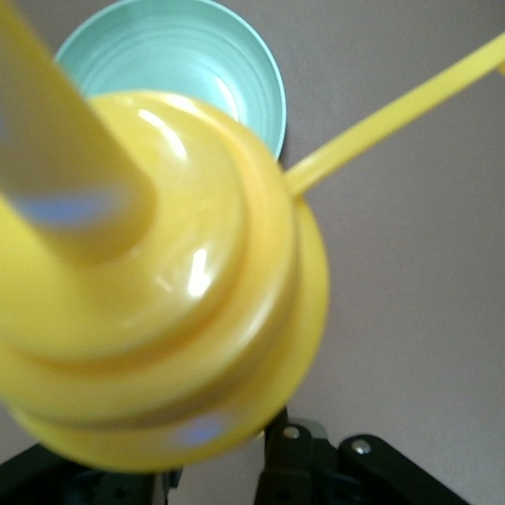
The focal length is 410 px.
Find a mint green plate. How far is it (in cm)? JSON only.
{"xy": [189, 47], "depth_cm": 33.0}
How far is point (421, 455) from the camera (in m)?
0.305
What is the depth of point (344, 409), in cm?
31.2
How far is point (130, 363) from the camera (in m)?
0.072
